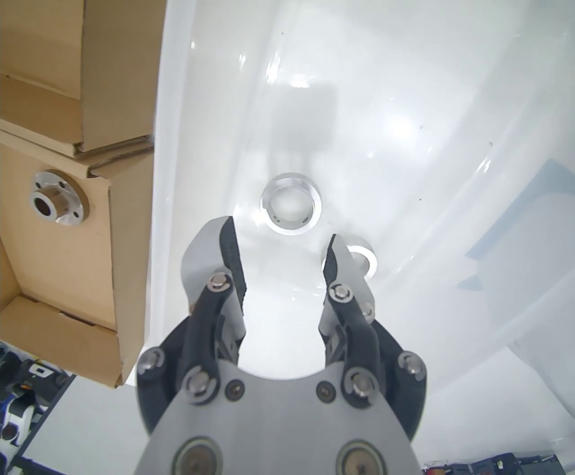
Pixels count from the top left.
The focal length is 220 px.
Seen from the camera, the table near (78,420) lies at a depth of 20.0 in.
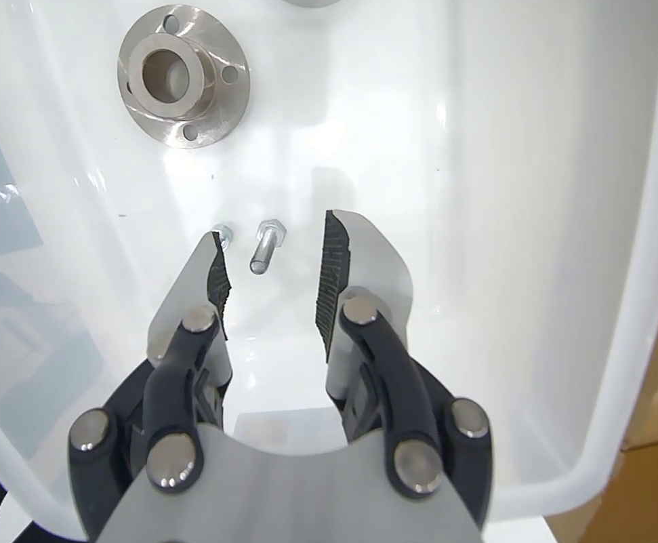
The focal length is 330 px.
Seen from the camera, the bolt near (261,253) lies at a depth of 6.1 in.
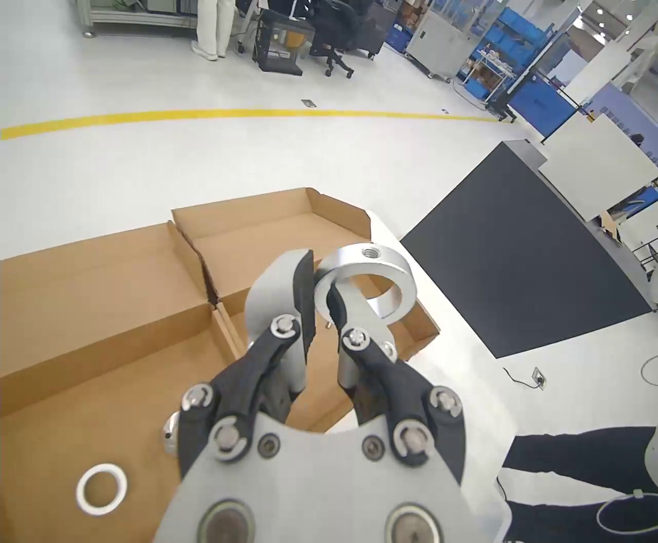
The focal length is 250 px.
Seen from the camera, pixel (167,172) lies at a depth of 53.9 in.
